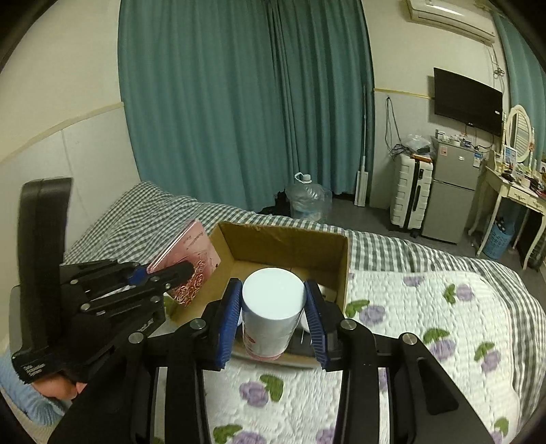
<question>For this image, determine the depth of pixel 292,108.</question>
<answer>1.87 meters</answer>
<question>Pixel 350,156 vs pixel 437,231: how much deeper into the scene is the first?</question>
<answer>0.57 meters</answer>
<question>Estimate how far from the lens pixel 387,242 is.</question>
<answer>0.41 meters</answer>
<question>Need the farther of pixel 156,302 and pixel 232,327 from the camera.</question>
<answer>Pixel 156,302</answer>
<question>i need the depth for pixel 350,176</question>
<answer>1.99 meters</answer>
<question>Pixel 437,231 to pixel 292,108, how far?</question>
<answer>1.77 meters</answer>
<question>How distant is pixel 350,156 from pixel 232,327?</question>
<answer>2.12 meters</answer>
